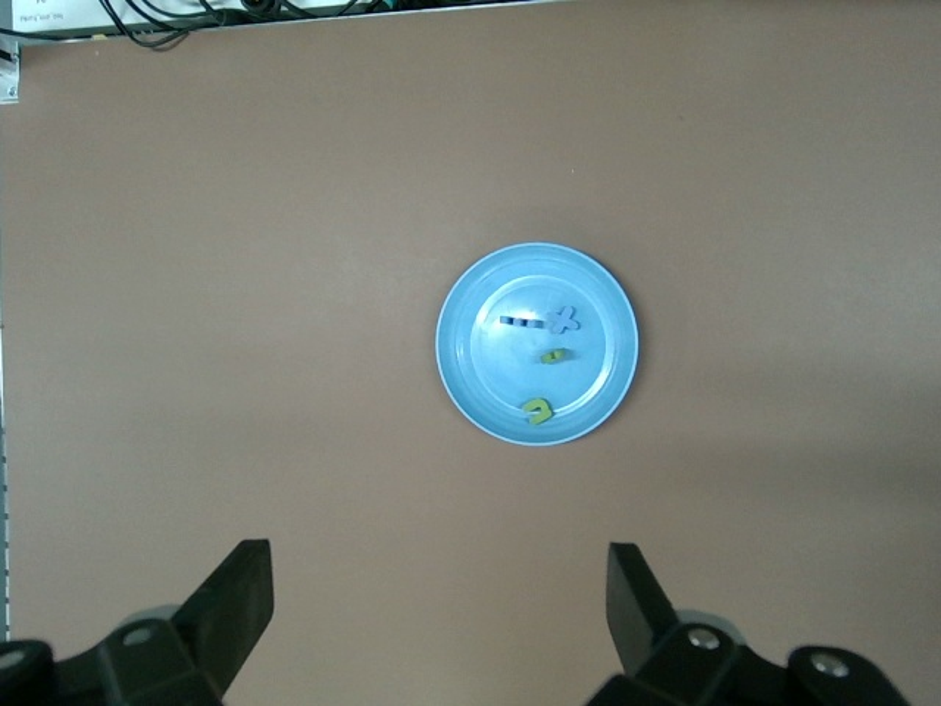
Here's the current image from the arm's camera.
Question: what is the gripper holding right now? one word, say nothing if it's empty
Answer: nothing

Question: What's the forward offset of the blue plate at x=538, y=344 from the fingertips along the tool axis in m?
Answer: Roughly 0.418 m.

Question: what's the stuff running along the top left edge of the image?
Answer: black cables

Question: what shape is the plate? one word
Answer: round

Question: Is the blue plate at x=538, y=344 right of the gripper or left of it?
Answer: Right.

